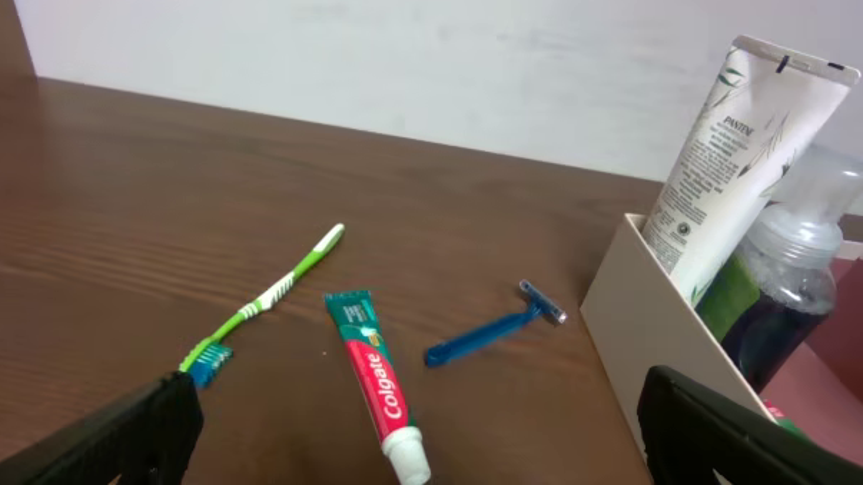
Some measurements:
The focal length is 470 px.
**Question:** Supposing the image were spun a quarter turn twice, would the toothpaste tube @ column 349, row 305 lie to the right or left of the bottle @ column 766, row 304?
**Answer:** Right

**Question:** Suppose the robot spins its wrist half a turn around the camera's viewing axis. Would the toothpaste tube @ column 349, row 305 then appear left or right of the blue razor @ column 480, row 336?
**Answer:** Right

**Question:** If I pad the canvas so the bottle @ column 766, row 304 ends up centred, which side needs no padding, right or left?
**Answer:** Left

